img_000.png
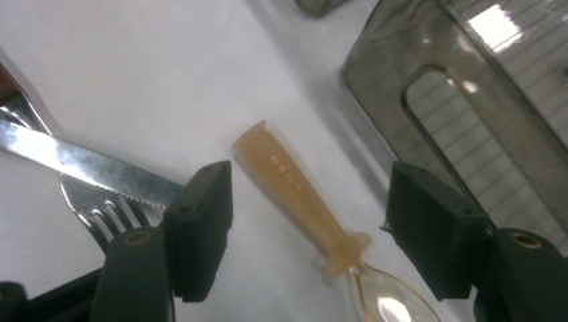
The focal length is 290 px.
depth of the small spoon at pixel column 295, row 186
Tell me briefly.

Its depth is about 5.5 inches.

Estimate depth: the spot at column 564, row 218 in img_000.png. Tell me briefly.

Its depth is about 3.6 inches.

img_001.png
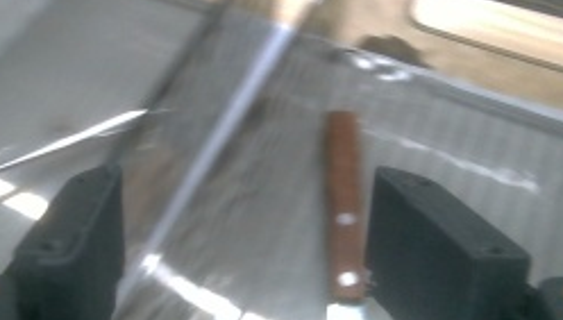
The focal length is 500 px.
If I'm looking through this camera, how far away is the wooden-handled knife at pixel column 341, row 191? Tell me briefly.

I'd say 9.3 inches.

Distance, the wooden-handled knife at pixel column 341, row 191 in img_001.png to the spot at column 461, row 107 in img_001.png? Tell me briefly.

Roughly 3.7 inches in a straight line.

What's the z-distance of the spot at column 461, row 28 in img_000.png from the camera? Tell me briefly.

The spot at column 461, row 28 in img_000.png sits about 3.4 inches away.

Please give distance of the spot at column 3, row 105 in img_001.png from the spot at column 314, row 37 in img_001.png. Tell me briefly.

Estimated: 7.0 inches.

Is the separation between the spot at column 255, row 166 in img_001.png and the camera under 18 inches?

Yes

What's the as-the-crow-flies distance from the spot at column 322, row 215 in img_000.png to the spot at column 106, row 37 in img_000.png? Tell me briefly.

approx 5.7 inches

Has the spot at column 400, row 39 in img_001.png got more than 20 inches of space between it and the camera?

No

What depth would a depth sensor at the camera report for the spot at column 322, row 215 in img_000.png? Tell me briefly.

Looks like 5.5 inches.

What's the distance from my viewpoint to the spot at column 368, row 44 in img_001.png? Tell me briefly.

About 11.6 inches.

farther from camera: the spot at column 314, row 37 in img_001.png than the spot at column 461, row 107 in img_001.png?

No

